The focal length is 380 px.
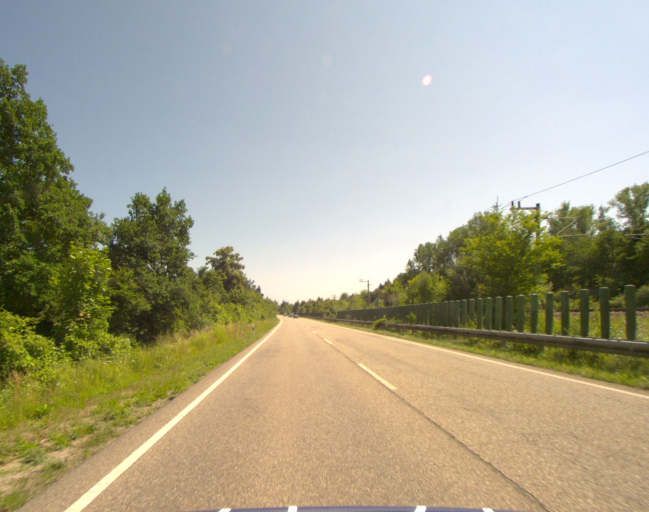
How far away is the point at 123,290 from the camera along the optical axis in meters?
29.9

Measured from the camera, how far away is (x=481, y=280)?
23.5 m

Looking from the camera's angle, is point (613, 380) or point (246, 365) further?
point (246, 365)

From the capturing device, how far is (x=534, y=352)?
38.2 ft

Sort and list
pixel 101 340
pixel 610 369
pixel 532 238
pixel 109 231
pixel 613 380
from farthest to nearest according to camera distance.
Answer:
pixel 109 231
pixel 532 238
pixel 101 340
pixel 610 369
pixel 613 380

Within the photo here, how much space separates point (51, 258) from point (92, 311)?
11503mm

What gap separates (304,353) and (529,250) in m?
12.6

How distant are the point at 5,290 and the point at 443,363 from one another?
2291 cm

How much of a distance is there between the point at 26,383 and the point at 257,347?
12722 mm

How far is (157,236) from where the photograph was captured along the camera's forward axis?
118 ft

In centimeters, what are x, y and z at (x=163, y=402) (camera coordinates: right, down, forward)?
(-325, 293, 704)

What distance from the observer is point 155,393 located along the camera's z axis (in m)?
7.96

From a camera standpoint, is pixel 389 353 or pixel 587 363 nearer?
pixel 587 363

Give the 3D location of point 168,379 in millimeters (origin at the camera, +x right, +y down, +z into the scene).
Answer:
(-4386, 3459, 9919)

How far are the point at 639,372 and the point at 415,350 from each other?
7.63 m

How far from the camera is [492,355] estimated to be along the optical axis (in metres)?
12.2

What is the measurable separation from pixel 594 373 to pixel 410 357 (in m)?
5.45

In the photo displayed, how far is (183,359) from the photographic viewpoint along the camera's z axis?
13843mm

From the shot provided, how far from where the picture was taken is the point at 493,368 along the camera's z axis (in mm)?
10303

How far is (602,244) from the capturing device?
5684 centimetres

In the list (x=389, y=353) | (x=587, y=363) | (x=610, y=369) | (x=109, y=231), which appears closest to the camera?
(x=610, y=369)

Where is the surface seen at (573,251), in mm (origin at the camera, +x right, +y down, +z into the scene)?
(37442, -170, 61758)
